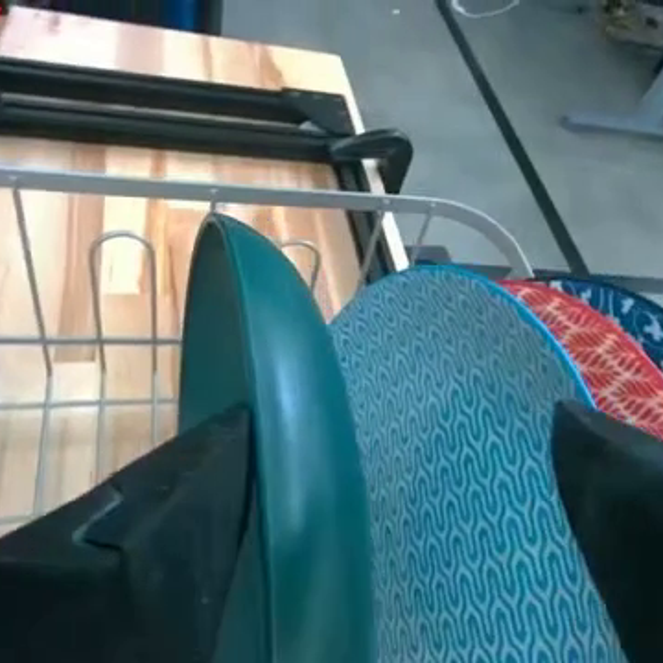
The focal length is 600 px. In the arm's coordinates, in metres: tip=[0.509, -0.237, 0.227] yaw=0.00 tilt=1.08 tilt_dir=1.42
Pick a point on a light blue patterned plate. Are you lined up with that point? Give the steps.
Light blue patterned plate: pixel (463, 459)
Going straight down, the gripper lands: below the image
Gap right in the image ≈ 0.047 m
Gap up in the image ≈ 0.043 m
Image right, in the arm's axes = (cos(yaw), sin(yaw)) = (cos(0.00), sin(0.00)) = (1.000, 0.000)
Image up, in the arm's axes = (-sin(yaw), cos(yaw)) = (0.000, 1.000)
Move = gap right × image right + gap up × image up = 0.047 × (1.000, 0.000) + 0.043 × (0.000, 1.000) = (0.047, 0.043) m
New position = tip + move = (0.509, -0.237) + (0.047, 0.043) = (0.556, -0.194) m
Distance to move = √(0.047² + 0.043²) = 0.064 m
Lined up (within 0.02 m)? 0.064 ≥ 0.02, so no
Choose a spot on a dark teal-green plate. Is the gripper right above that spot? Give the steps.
Dark teal-green plate: pixel (279, 433)
Going straight down, the gripper lands: below the image
Gap right in the image ≈ -0.026 m
Gap up in the image ≈ -0.005 m, after correcting for the viewing angle (in raw pixels, the point is above the landing spot)
Image right, in the arm's axes = (cos(yaw), sin(yaw)) = (cos(0.00), sin(0.00)) = (1.000, 0.000)
Image up, in the arm's axes = (-sin(yaw), cos(yaw)) = (0.000, 1.000)
Move = gap right × image right + gap up × image up = -0.026 × (1.000, 0.000) + (-0.005) × (0.000, 1.000) = (-0.026, -0.005) m
New position = tip + move = (0.509, -0.237) + (-0.026, -0.005) = (0.483, -0.242) m
Distance to move = √((-0.026)² + (-0.005)²) = 0.026 m
Lined up (within 0.02 m)? 0.026 ≥ 0.02, so no
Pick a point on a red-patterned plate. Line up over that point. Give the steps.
Red-patterned plate: pixel (619, 376)
Going straight down, the gripper lands: below the image
Gap right in the image ≈ 0.075 m
Gap up in the image ≈ 0.047 m
Image right, in the arm's axes = (cos(yaw), sin(yaw)) = (cos(0.00), sin(0.00)) = (1.000, 0.000)
Image up, in the arm's axes = (-sin(yaw), cos(yaw)) = (0.000, 1.000)
Move = gap right × image right + gap up × image up = 0.075 × (1.000, 0.000) + 0.047 × (0.000, 1.000) = (0.075, 0.047) m
New position = tip + move = (0.509, -0.237) + (0.075, 0.047) = (0.584, -0.190) m
Distance to move = √(0.075² + 0.047²) = 0.089 m
Lined up already (within 0.02 m)? 0.089 ≥ 0.02, so no
